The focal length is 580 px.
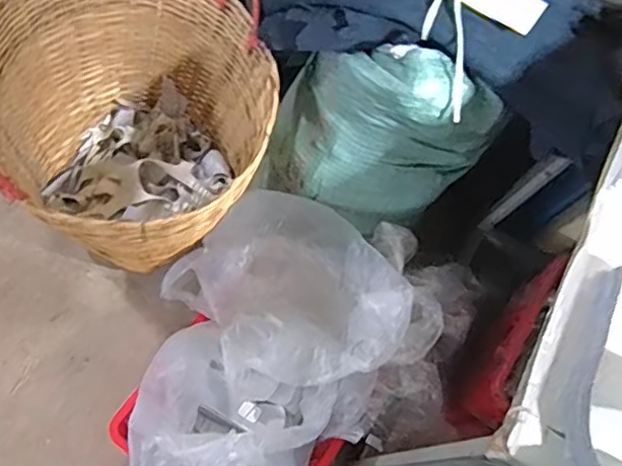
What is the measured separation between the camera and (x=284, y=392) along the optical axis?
116.5 cm

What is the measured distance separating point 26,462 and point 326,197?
3.109ft

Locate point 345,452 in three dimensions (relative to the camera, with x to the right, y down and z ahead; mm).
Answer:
(76, 527, 1385)

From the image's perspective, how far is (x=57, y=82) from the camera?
1406 mm

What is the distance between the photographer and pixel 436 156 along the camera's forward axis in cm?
125.8

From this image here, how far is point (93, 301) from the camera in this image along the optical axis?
1.435m

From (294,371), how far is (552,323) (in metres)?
0.504

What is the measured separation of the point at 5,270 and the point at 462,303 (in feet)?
3.797

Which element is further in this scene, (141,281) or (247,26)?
(141,281)

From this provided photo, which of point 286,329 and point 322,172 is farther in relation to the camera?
point 322,172

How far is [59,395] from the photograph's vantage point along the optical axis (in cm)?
134.7

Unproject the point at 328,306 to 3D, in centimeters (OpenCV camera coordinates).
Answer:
(3.0, 15.9, 124.7)

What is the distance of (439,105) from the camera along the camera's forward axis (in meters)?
1.056

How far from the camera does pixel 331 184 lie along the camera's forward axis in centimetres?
133.2

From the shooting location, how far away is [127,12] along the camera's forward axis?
1.364 meters

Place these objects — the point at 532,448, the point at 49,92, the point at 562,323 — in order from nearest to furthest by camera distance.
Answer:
the point at 532,448 < the point at 562,323 < the point at 49,92

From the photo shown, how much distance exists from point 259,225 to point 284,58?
369mm

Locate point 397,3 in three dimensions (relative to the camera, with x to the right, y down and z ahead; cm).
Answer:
(14.0, -39.5, 106.3)

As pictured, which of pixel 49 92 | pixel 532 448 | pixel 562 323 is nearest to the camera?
pixel 532 448

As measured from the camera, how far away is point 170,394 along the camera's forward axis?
3.564 feet

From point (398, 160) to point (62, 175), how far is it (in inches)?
35.26

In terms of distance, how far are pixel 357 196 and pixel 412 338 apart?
0.336 meters

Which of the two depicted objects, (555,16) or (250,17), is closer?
(555,16)
